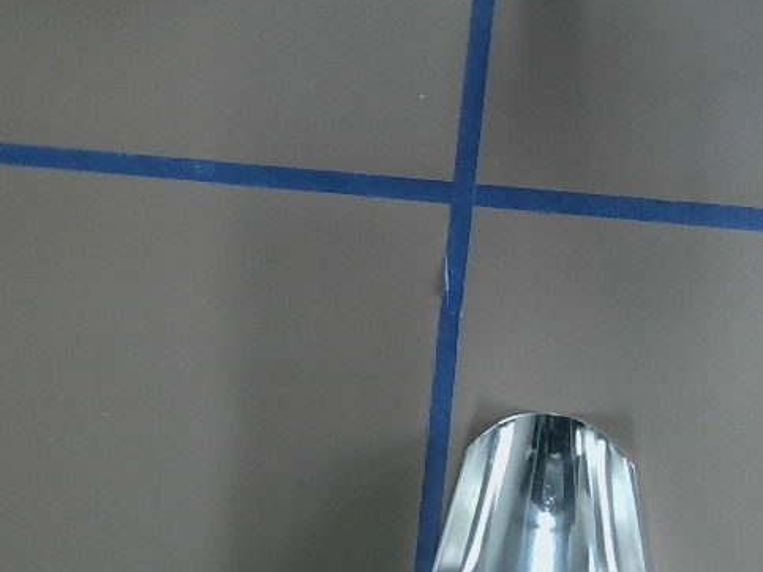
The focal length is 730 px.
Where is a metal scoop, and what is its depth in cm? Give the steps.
Pixel: (539, 560)
Endpoints: (438, 549), (645, 549)
Size in pixels = 645 − 438 = 207 px
Physical size ≈ 8.7 cm
Distance from the camera = focal length × physical size ÷ size in pixels = 730 × 8.7 ÷ 207 = 30.7 cm
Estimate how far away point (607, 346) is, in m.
0.321
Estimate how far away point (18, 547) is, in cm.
34.8
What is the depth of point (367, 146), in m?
0.328
